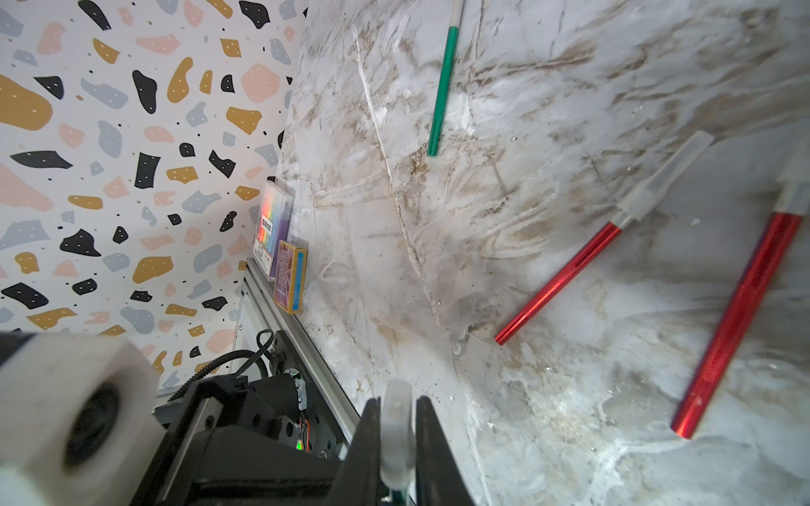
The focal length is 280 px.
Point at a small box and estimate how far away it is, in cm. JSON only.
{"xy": [291, 259], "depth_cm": 39.9}
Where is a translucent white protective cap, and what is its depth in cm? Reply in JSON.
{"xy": [645, 195], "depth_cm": 13.5}
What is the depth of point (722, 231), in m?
0.123
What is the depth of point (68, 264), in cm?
43.4
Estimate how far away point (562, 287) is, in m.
0.163
